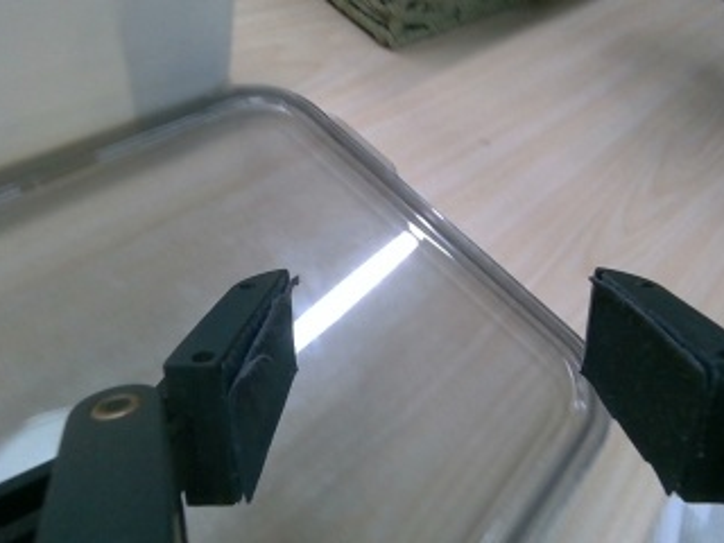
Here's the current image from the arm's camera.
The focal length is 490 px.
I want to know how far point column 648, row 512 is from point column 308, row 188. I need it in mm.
The Euclidean distance from point column 648, row 512 to point column 308, row 188 measures 170 mm.
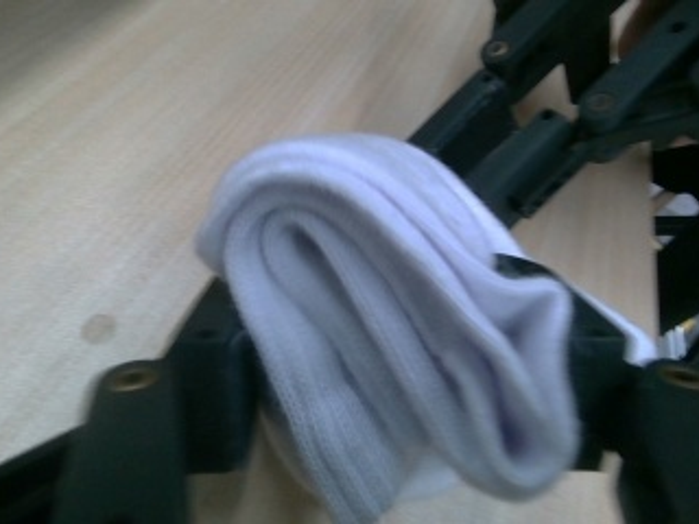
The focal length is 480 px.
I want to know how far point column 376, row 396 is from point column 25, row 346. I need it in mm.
The Euclidean distance from point column 376, row 396 to point column 25, row 346 measures 68 mm.
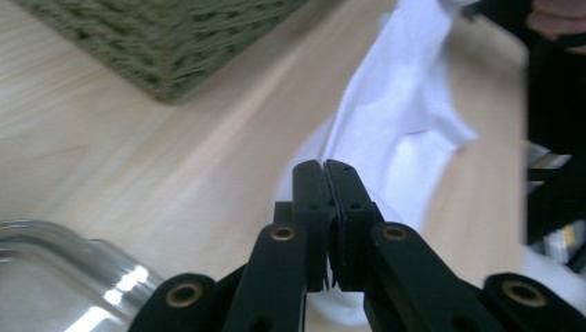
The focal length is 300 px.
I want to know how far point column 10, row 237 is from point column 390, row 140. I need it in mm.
The Euclidean distance from point column 10, row 237 to point column 390, row 140 measures 197 mm.
